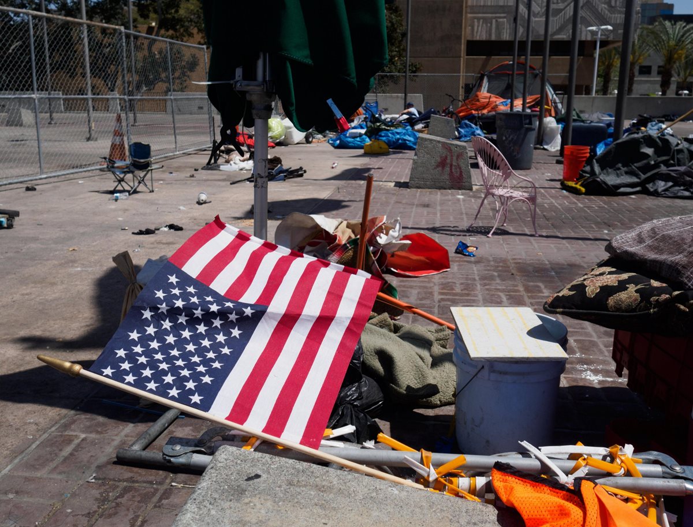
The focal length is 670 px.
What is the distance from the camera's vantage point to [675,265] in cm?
275

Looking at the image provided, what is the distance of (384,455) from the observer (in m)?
2.76

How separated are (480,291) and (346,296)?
10.2ft

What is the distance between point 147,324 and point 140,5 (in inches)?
1577

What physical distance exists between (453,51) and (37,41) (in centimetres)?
3998

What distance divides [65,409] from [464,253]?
15.4 ft

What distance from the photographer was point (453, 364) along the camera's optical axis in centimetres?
420

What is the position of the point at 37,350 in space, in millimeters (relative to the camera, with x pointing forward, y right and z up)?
(4559, -2109, -595)

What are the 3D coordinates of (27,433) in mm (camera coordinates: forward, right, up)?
(3484, -1663, -885)

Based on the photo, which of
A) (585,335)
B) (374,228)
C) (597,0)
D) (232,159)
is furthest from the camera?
(597,0)

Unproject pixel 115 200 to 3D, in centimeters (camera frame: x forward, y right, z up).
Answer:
(1041, -360, 98)

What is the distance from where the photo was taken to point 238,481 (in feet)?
7.44

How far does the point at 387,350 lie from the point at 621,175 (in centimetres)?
976

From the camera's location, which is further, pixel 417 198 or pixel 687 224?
pixel 417 198

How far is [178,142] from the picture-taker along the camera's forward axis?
19.4 meters

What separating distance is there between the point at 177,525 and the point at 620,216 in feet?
30.3

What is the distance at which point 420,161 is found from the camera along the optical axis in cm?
1209

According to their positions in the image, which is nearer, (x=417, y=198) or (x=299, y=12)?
(x=299, y=12)

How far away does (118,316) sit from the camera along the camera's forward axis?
17.1 feet

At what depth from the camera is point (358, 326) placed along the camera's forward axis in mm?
3021

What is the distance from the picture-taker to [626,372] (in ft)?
13.9

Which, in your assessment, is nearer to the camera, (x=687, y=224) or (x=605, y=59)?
(x=687, y=224)

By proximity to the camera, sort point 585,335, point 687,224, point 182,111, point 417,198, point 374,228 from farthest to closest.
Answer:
point 182,111
point 417,198
point 374,228
point 585,335
point 687,224
